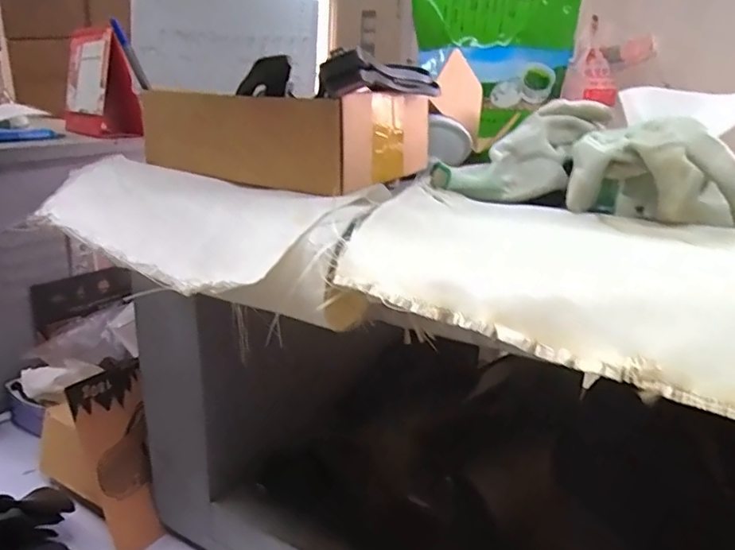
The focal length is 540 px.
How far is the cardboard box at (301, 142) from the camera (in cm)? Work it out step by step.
Endpoints: (144, 144), (427, 145)
Actual size ≈ 28.3 cm
Apparent size = √((427 - 144)² + (145 - 144)²) = 283 px
Depth = focal length · actual size / apparent size = 540 · 28.3 / 283 = 54.0 cm
